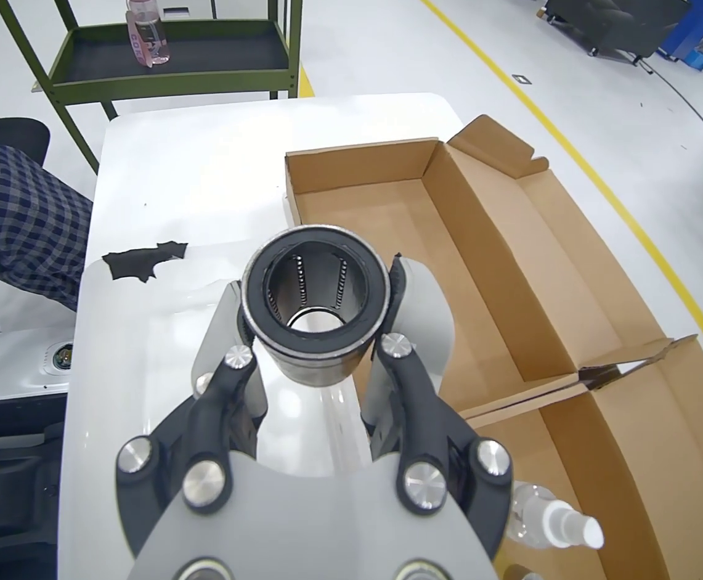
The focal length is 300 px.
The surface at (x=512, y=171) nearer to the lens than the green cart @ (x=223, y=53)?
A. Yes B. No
A
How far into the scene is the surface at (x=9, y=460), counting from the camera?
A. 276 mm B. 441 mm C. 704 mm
B
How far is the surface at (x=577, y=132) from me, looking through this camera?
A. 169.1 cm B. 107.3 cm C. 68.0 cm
A
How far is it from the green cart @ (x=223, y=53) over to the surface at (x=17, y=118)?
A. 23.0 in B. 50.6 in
A
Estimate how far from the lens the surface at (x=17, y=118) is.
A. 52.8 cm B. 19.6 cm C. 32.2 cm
A
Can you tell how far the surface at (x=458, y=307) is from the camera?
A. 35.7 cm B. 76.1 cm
A
